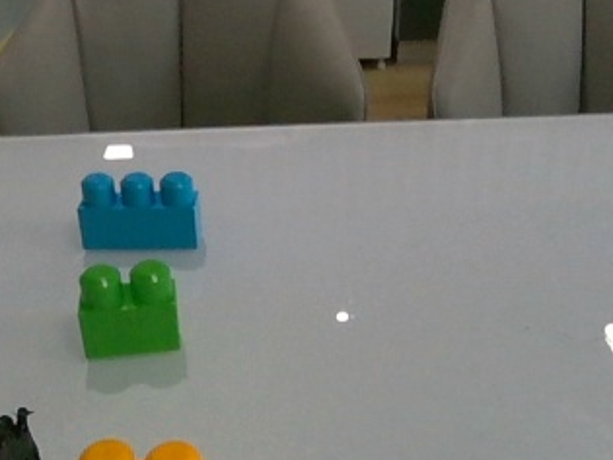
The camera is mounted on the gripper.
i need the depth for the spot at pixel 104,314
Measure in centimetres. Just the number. 49.4
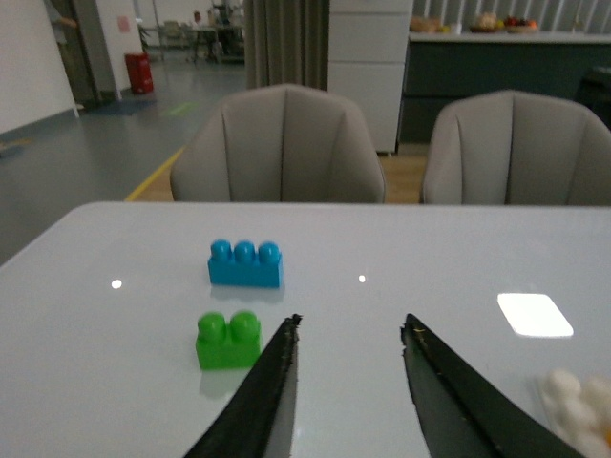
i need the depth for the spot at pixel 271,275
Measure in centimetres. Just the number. 50.8
